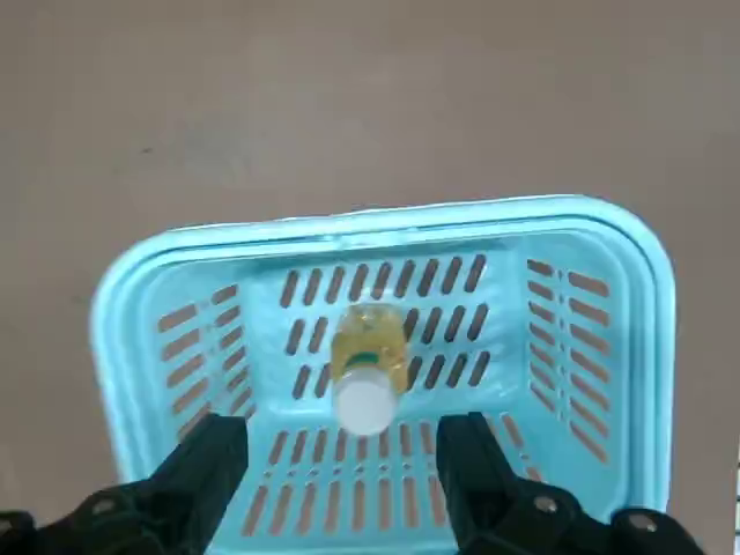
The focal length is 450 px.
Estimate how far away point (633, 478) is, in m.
0.271
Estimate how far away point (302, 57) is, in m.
0.388
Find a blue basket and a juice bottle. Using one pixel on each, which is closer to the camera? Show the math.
Blue basket: at (383, 227), depth ≈ 23.9 cm
Juice bottle: at (368, 369), depth ≈ 28.8 cm
Comparison: 23.9 < 28.8
Closer: blue basket
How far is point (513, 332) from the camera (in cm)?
42.6
